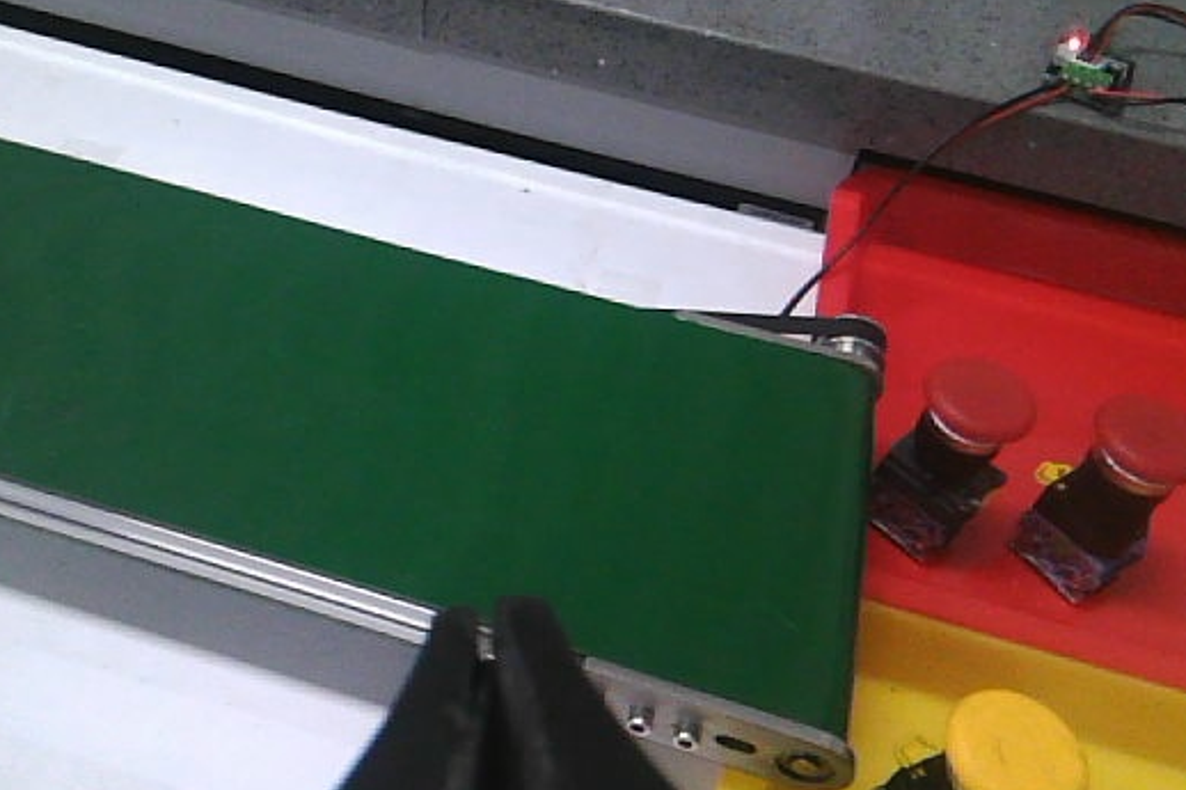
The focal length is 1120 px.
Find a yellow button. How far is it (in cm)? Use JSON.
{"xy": [1020, 765], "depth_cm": 30.2}
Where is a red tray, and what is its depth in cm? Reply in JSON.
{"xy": [1100, 307], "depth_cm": 54.2}
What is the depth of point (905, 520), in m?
0.430
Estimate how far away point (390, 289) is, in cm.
41.8
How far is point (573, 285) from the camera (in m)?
0.530
